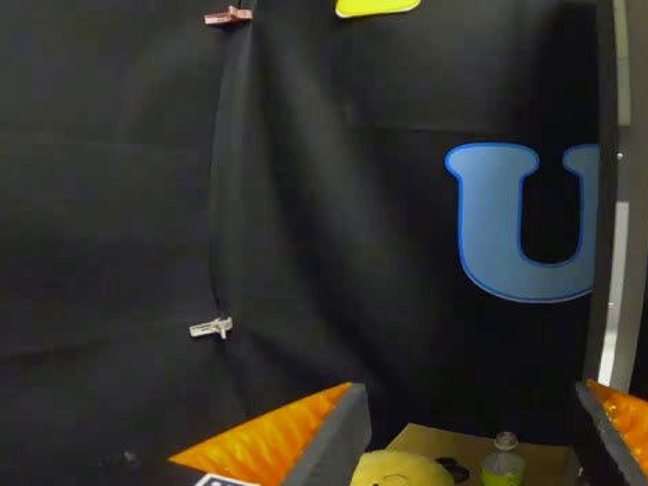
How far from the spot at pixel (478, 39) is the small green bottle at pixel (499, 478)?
about 80.9 cm

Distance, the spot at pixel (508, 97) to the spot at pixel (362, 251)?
about 42.4 cm

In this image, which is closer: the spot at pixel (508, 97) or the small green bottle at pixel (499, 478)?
the small green bottle at pixel (499, 478)

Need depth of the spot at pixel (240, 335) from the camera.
about 95.5 cm

